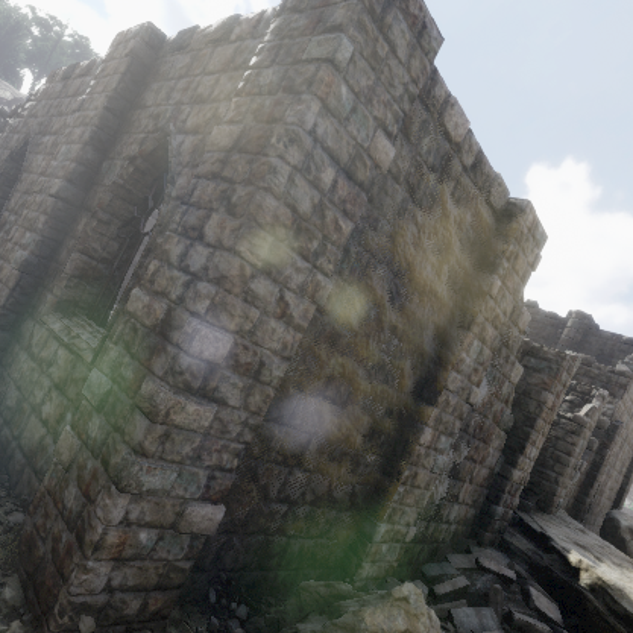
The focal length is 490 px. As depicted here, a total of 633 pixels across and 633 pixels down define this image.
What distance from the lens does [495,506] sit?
462 inches

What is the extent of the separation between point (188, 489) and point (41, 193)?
20.7 ft

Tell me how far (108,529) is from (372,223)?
14.2 ft

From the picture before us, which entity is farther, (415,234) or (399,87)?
(415,234)

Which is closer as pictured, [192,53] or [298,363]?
[298,363]

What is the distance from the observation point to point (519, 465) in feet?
39.2

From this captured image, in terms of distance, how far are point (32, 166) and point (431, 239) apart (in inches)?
347

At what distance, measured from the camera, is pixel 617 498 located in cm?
2656

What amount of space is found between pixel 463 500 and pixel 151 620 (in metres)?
7.86

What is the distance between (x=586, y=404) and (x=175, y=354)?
1519cm

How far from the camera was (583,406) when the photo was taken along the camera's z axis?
16.5m

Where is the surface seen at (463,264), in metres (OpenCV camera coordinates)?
(2.28, -0.81, 7.74)

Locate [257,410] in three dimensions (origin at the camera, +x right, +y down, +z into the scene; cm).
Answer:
(-63, 99, 508)

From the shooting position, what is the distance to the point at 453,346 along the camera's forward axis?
26.0ft

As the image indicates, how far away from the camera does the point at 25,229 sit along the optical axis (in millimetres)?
8077

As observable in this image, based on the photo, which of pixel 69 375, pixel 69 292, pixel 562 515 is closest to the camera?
pixel 69 375

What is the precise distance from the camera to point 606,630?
10229 millimetres

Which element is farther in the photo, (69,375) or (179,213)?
(69,375)

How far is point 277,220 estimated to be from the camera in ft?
15.0

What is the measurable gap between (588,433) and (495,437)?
6754mm

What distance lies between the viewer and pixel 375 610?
16.0 ft

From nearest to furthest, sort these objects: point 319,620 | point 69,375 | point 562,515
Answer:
point 319,620 < point 69,375 < point 562,515

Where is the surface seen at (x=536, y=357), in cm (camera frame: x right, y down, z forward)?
(542, 101, 1241)
